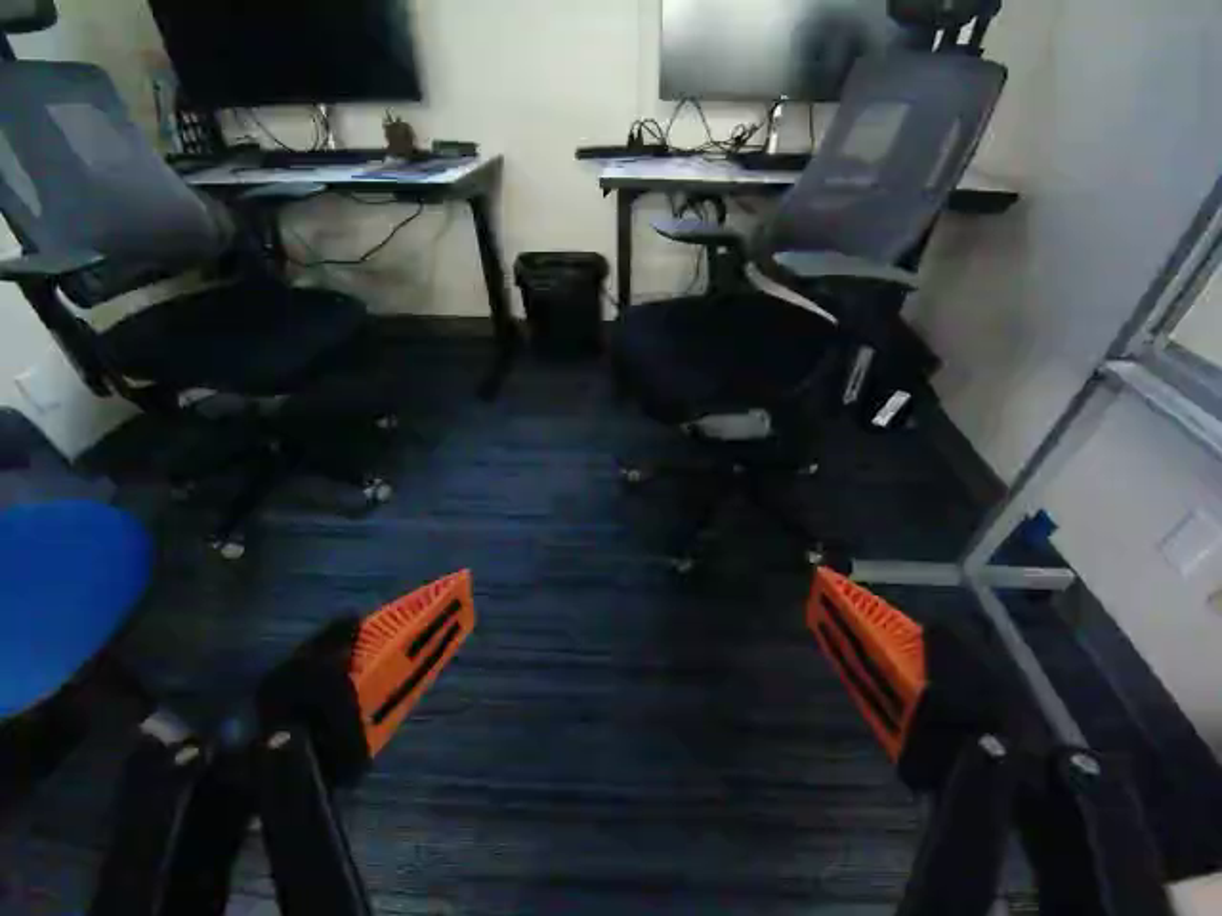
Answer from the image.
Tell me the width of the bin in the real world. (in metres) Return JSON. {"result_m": 0.34}
